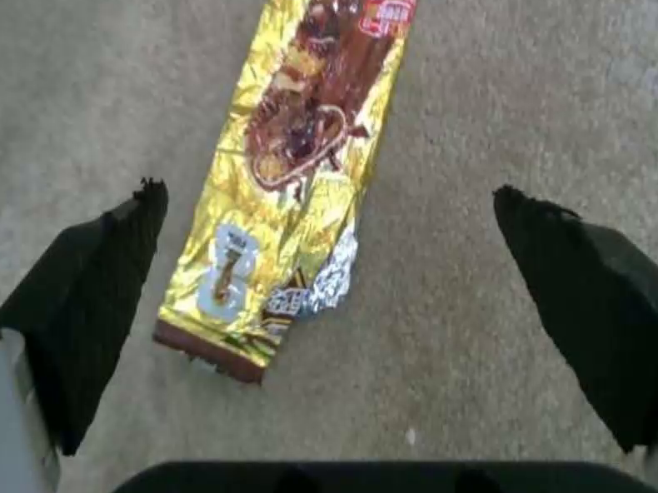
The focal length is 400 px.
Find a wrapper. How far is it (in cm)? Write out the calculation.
Pixel: (300, 138)
Edge pixels: (232, 102), (375, 150)
Size in the image = √((375 − 232)² + (150 − 102)²) = 151 px
Actual size ≈ 6.9 cm
Distance = focal length × actual size ÷ size in the image = 400 × 6.9 ÷ 151 = 18.3 cm
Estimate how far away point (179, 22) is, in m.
0.212
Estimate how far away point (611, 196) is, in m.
0.179
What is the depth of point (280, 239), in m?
0.178
